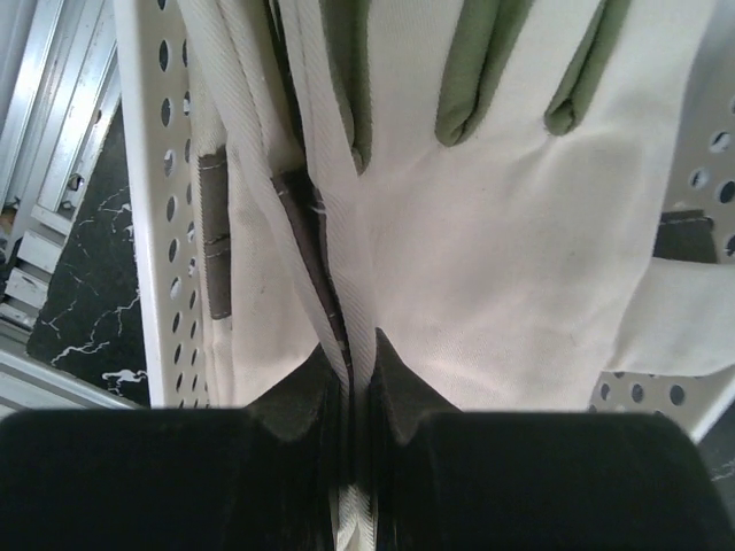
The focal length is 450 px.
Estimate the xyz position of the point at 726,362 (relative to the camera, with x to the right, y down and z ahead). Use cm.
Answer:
(14.0, 3.1, 17.0)

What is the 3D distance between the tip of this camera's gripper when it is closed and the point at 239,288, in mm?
58

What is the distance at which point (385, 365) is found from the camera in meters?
0.10

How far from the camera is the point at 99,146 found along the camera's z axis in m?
0.21

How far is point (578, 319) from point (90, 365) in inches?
10.68

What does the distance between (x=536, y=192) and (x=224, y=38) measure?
13.1 centimetres

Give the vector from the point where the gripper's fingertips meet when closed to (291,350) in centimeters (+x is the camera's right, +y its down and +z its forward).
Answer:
(-2.8, 1.2, 4.2)

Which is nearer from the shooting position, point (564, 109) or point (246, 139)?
point (246, 139)

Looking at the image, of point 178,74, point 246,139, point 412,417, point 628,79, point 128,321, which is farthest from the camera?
point 128,321

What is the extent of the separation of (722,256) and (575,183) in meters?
0.06

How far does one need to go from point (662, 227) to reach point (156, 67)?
199 millimetres

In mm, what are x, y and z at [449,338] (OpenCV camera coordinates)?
(39, 25, 194)

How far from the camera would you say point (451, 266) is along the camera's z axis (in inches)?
7.36

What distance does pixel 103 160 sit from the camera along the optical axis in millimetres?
209

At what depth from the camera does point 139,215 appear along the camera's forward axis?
0.430ft

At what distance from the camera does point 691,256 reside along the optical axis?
0.596 feet

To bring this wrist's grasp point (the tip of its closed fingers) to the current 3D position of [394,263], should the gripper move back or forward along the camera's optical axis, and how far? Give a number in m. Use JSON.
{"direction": "forward", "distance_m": 0.029}

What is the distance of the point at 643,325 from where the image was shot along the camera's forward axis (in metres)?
0.19

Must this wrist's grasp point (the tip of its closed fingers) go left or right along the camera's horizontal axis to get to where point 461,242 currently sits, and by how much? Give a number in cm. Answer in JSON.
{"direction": "right", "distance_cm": 4.3}

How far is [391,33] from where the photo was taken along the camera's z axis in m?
0.14

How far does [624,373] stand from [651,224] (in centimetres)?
7.0

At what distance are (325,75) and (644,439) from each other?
9.3 centimetres

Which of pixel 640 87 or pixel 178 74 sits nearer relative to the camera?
pixel 178 74

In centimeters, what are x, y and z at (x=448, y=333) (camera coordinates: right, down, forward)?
(3.8, 2.3, 19.3)

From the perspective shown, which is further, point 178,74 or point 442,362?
point 442,362

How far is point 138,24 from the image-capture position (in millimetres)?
107

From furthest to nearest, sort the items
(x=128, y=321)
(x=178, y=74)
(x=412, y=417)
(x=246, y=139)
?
(x=128, y=321) → (x=178, y=74) → (x=246, y=139) → (x=412, y=417)
